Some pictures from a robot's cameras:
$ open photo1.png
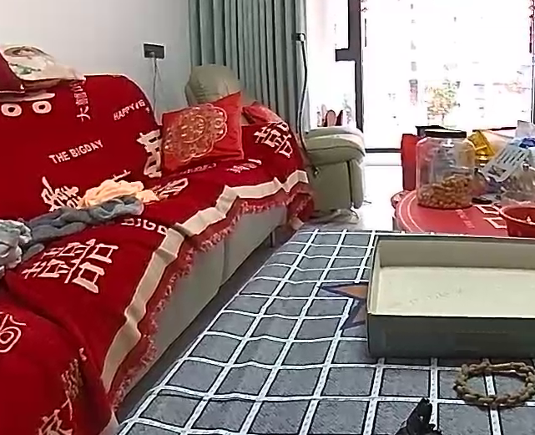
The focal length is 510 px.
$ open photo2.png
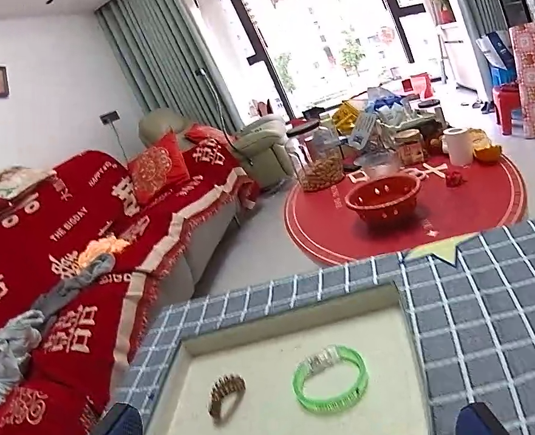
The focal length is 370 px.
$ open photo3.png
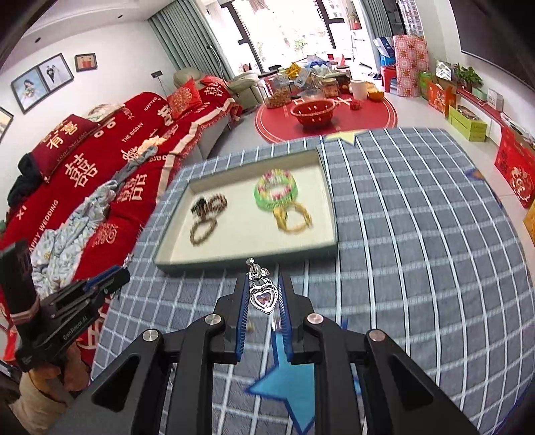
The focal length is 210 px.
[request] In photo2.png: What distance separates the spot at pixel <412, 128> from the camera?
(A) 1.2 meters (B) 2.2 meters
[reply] (A) 1.2 meters
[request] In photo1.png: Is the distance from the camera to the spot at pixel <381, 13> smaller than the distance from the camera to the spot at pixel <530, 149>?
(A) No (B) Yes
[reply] (A) No
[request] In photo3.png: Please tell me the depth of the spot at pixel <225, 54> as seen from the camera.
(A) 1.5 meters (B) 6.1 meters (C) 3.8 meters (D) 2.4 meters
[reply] (D) 2.4 meters
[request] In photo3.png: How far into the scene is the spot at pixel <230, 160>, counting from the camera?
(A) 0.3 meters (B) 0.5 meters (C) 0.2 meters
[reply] (B) 0.5 meters
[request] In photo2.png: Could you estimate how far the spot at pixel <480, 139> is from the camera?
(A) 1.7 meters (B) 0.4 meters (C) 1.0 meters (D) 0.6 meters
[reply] (C) 1.0 meters
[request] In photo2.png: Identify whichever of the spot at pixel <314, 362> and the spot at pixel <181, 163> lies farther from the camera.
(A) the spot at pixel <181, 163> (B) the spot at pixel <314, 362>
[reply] (A) the spot at pixel <181, 163>
